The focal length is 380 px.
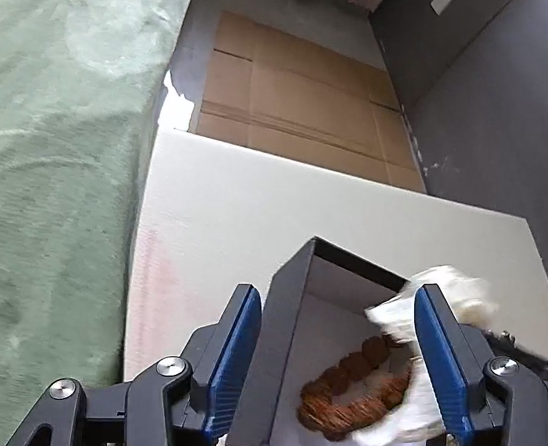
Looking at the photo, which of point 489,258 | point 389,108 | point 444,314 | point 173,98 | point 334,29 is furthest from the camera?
point 334,29

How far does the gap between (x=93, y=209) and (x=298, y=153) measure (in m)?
0.771

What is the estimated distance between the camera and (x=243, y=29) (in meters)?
1.145

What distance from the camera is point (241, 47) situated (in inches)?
42.82

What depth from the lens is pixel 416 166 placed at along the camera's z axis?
3.684 ft

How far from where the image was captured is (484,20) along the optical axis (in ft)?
2.966

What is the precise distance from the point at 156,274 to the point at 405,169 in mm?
1007

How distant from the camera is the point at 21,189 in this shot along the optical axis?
0.202 metres

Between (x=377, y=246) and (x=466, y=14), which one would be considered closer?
(x=377, y=246)

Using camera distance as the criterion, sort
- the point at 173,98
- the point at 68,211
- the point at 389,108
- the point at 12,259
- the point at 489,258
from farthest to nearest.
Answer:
1. the point at 389,108
2. the point at 173,98
3. the point at 489,258
4. the point at 68,211
5. the point at 12,259

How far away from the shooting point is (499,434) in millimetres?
58

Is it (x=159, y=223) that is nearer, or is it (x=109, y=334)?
(x=109, y=334)

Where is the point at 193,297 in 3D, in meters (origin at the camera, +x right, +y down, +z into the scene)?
(-0.048, 0.043, 0.220)

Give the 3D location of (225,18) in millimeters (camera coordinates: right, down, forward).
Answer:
(-183, -665, 1135)

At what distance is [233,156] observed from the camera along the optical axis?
0.929 ft

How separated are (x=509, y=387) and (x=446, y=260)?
0.278 meters

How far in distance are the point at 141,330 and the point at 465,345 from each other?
0.551 ft

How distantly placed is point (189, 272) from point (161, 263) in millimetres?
18

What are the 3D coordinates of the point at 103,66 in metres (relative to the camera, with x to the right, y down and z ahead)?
(-0.147, -0.125, 0.280)

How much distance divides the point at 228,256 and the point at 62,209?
4.34 inches

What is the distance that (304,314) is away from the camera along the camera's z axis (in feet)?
0.786

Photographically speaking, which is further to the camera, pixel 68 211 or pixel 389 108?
pixel 389 108

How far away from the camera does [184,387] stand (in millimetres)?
77
